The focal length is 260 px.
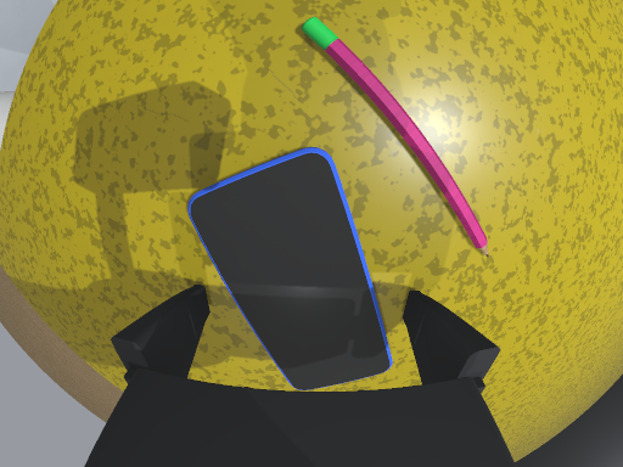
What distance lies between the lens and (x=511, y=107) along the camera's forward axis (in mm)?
96

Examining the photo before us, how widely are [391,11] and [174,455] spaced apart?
171 mm

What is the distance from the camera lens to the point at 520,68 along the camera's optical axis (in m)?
0.087

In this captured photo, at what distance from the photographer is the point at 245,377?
6.57 inches

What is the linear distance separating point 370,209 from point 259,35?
0.307 feet

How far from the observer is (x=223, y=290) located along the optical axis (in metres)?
0.137

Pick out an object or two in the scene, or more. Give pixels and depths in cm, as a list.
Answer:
- phone (296, 268): 12.1 cm
- pencil (399, 123): 9.6 cm

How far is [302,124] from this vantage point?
10.5 centimetres

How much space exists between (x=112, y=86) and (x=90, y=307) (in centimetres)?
16.1

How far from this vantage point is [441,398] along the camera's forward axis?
0.060 meters

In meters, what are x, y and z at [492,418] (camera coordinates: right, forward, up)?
(0.052, 0.049, -0.053)

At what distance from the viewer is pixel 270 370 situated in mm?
162

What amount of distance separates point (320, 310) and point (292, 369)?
52 millimetres

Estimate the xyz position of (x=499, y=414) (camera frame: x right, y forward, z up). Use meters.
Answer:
(0.237, 0.214, -0.227)

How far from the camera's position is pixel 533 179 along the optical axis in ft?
0.359
